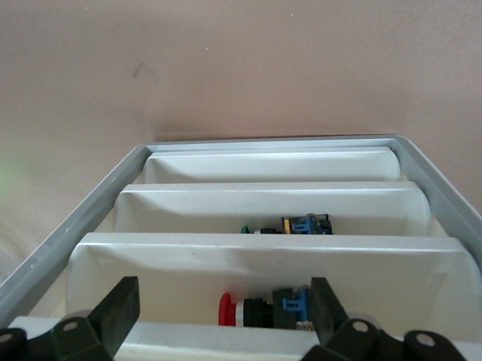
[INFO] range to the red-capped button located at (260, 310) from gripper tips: 0.052 metres
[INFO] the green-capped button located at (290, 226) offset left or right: Right 0.050 metres
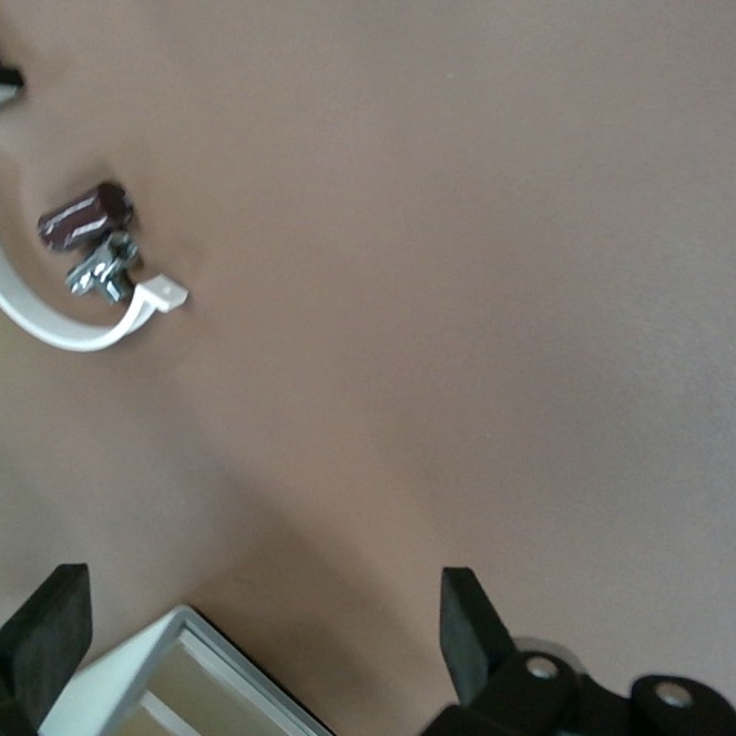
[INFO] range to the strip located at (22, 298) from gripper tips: 0.368 metres
